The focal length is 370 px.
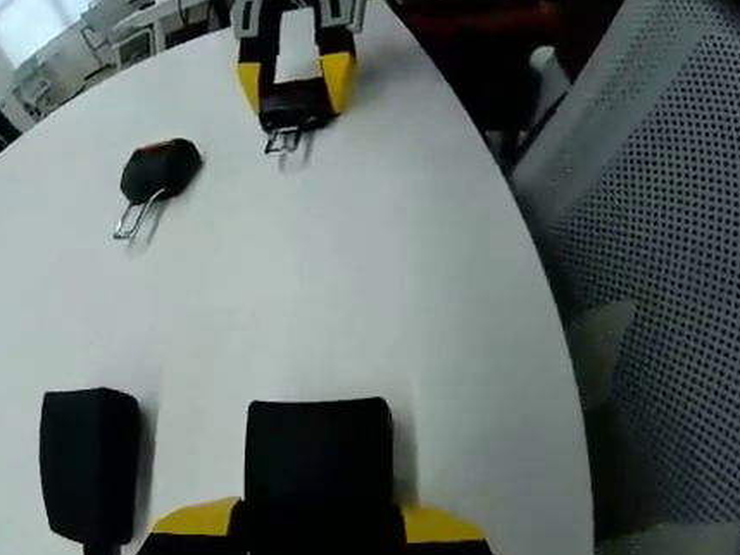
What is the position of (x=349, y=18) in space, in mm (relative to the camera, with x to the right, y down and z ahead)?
(-6, -186, 213)

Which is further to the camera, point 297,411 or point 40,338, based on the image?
point 40,338

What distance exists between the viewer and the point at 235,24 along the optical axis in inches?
8.85

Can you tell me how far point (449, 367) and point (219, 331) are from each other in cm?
10.5

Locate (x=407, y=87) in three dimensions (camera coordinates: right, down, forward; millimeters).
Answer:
(35, -152, 263)

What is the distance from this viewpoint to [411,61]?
0.292 metres

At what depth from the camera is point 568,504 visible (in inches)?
4.35

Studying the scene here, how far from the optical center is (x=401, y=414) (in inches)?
5.35

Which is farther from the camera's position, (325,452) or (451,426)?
(451,426)

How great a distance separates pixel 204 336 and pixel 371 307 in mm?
80

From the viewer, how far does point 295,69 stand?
0.298 metres

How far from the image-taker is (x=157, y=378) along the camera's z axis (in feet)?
0.483

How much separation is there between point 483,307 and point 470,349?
0.070 ft

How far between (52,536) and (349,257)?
22.1 cm

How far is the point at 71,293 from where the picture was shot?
179 mm

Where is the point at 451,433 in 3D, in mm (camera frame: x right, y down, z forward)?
(33, 59, 131)

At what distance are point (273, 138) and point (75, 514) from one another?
250 millimetres

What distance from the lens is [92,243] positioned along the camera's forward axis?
20.1 centimetres

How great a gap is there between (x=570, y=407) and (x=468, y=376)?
0.048 meters

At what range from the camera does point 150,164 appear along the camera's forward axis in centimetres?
21.1

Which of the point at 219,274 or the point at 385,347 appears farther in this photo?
the point at 219,274
